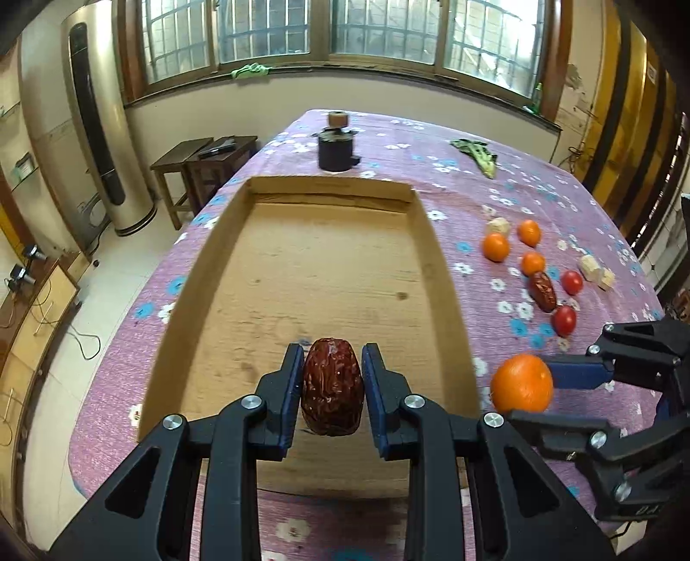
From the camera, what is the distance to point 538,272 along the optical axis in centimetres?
23.0

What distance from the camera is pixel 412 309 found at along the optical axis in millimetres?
223

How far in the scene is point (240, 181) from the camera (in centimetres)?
35.7

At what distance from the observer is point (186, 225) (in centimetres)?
149.2

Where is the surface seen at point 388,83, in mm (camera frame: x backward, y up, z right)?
(-1024, 983, 281)

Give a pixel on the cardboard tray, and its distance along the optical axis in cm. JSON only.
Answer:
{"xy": [444, 276], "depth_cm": 21.3}

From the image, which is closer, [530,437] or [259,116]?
[530,437]

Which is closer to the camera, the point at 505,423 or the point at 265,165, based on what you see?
the point at 505,423

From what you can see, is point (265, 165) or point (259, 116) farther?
point (259, 116)

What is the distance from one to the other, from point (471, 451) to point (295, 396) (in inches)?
2.58

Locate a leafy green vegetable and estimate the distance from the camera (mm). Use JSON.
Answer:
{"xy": [476, 156], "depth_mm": 457}

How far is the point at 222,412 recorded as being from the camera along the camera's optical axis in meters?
0.07

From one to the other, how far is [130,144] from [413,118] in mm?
1758

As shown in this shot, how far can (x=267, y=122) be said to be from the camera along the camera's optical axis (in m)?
1.26

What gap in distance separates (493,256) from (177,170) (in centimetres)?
145.1

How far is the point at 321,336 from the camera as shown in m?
0.20

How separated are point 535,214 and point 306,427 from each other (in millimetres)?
473

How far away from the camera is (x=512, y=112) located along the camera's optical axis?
0.95m

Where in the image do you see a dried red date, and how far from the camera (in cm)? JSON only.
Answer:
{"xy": [332, 386], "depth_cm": 9.8}

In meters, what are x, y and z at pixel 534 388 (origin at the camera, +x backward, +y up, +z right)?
(-0.082, -0.045, 0.086)
